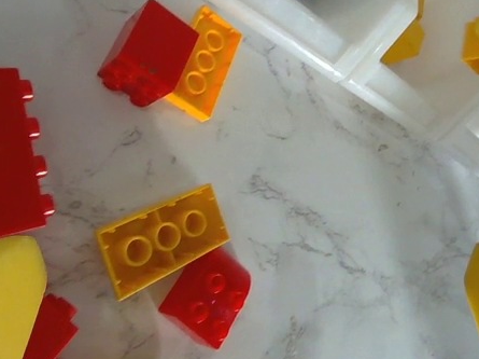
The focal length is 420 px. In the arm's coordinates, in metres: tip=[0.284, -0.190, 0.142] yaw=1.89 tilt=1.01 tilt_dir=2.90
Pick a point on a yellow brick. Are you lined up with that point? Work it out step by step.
Yellow brick: at (164, 240)
Going straight down, the gripper lands at: (72, 253)
Offset right in the picture ~ 0.037 m
Offset up in the picture ~ 0.007 m
Picture right, in the arm's axes = (cos(yaw), sin(yaw)) = (cos(1.89), sin(1.89)) = (-0.314, 0.949)
Picture up, in the arm's axes = (-sin(yaw), cos(yaw)) = (-0.949, -0.314)
Move = offset right * picture right + offset up * picture up = 0.037 * (-0.314, 0.949) + 0.007 * (-0.949, -0.314) = (-0.018, 0.033) m
New position = tip + move = (0.284, -0.190) + (-0.018, 0.033) = (0.266, -0.157) m
Distance to move = sqrt((-0.018)**2 + 0.033**2) = 0.038 m
Lined up (within 0.02 m)? 0.038 >= 0.02, so no
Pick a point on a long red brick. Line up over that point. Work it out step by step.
Long red brick: at (2, 151)
Going straight down, the gripper lands at: (72, 253)
Offset right in the picture ~ -0.039 m
Offset up in the picture ~ 0.037 m
Picture right, in the arm's axes = (cos(yaw), sin(yaw)) = (cos(1.89), sin(1.89)) = (-0.314, 0.949)
Picture up, in the arm's axes = (-sin(yaw), cos(yaw)) = (-0.949, -0.314)
Move = offset right * picture right + offset up * picture up = -0.039 * (-0.314, 0.949) + 0.037 * (-0.949, -0.314) = (-0.023, -0.049) m
New position = tip + move = (0.284, -0.190) + (-0.023, -0.049) = (0.261, -0.239) m
Distance to move = sqrt((-0.023)**2 + (-0.049)**2) = 0.054 m
Lined up to begin with (within 0.02 m)? 0.054 >= 0.02, so no
